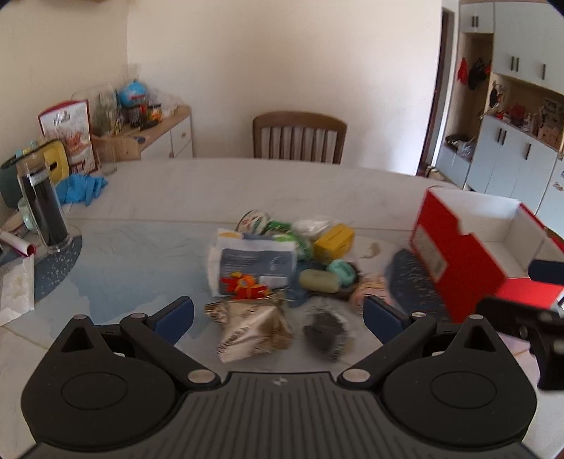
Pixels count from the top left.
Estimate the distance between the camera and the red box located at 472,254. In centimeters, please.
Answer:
26.5
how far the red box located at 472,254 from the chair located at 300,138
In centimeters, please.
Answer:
111.7
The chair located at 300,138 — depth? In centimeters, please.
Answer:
125.0
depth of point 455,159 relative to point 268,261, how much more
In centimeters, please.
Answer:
208.8
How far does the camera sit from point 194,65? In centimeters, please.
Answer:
104.8
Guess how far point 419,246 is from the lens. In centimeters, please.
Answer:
39.8
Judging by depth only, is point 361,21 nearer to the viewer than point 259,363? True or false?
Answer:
False
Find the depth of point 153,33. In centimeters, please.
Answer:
91.3
